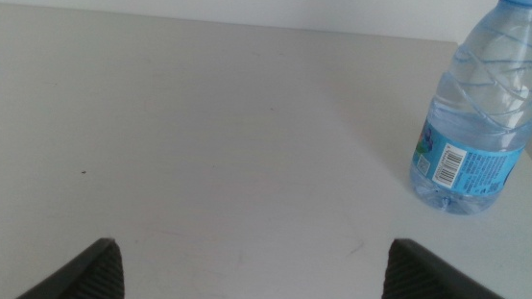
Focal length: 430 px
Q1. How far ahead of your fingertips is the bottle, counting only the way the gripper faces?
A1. 171 mm

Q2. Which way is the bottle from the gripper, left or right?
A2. Right

